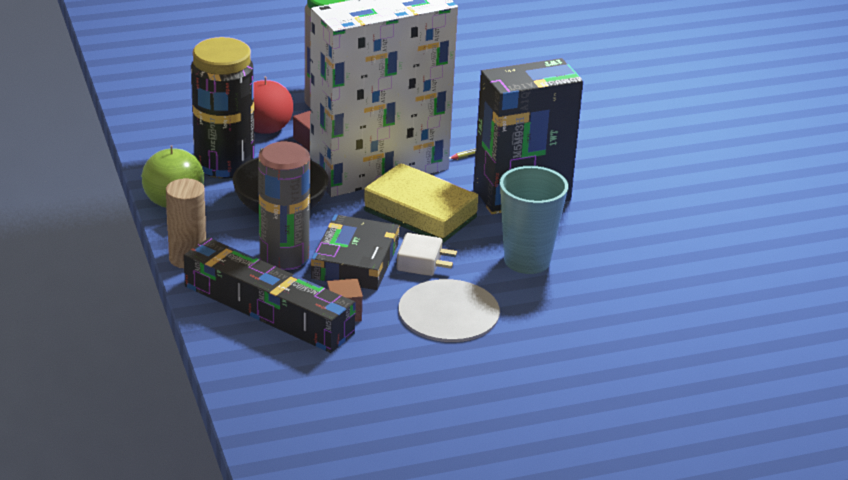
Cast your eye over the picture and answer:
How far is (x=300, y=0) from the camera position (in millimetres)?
2444

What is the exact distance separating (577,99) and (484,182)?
0.469 ft

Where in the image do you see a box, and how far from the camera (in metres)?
(270, 294), 1.807 metres

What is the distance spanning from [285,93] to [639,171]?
1.401ft

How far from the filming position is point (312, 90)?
2011 millimetres

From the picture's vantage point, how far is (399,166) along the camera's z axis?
2.04 metres

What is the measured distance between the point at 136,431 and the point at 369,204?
0.93 metres

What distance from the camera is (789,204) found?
6.766 ft

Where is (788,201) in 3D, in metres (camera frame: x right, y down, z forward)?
(0.419, -0.044, 2.068)

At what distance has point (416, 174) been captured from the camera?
202.5 centimetres

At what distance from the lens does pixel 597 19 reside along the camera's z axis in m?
2.43

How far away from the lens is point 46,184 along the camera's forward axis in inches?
132.19

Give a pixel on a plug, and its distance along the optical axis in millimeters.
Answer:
(422,255), 1906 millimeters

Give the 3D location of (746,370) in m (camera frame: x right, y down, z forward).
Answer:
(0.323, 0.131, 1.800)

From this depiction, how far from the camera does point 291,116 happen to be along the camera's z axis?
85.94 inches

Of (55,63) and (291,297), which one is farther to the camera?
(55,63)

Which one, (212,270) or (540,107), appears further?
(540,107)

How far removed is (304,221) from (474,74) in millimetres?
487
